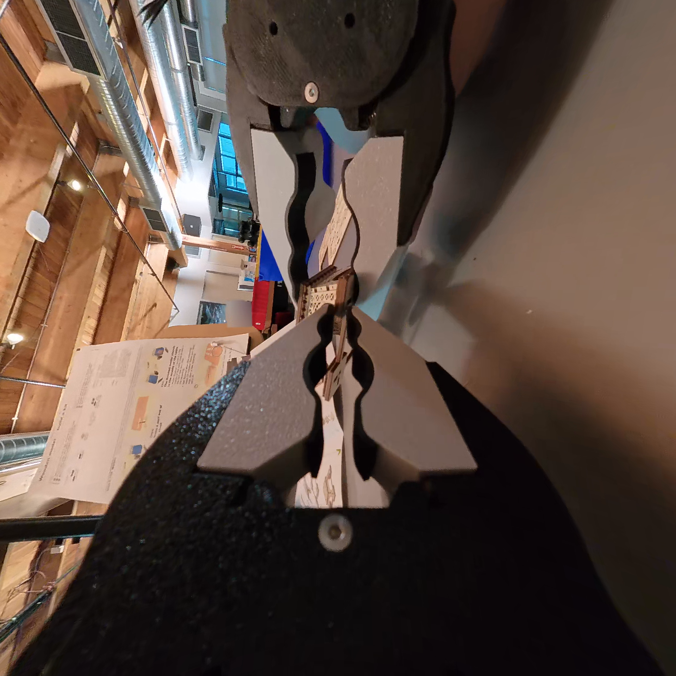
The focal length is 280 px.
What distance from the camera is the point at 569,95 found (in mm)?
95

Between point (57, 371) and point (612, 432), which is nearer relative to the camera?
point (612, 432)

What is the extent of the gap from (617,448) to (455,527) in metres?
0.056

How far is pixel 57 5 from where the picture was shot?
96.63 inches

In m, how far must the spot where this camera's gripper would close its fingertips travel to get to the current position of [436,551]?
0.118

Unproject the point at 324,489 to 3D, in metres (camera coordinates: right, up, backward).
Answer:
(-0.013, -0.154, -0.288)

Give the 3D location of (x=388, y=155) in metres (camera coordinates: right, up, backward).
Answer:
(0.019, 0.070, -0.109)

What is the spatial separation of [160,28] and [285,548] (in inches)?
295.18

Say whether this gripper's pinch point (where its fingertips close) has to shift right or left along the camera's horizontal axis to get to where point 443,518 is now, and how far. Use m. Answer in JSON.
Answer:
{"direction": "right", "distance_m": 0.019}

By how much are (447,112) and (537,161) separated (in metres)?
0.039

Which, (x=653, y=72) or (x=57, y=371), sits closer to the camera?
(x=653, y=72)

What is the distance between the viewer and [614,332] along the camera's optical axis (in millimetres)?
76

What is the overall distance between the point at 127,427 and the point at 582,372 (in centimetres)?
64.3

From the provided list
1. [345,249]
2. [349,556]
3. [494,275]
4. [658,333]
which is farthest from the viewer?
[345,249]

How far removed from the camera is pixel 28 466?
2893 mm

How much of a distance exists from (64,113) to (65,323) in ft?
8.157

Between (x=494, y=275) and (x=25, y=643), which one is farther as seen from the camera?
(x=25, y=643)

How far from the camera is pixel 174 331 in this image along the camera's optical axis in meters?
0.559

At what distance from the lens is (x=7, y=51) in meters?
2.184

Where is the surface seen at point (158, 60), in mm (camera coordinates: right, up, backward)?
(-3064, 4758, -4854)

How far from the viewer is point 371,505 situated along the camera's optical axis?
8.20 inches

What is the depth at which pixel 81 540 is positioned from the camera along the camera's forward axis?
4.556 metres

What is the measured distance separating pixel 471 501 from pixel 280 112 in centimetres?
15.0

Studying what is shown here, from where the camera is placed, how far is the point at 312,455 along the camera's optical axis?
0.072 metres

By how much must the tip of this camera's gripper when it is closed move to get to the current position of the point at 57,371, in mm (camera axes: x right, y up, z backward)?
(-3607, -442, -3491)

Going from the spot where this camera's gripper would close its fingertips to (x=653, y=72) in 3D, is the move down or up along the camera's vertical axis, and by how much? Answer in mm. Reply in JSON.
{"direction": "up", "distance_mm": 55}

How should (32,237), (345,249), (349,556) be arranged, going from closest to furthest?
(349,556)
(345,249)
(32,237)
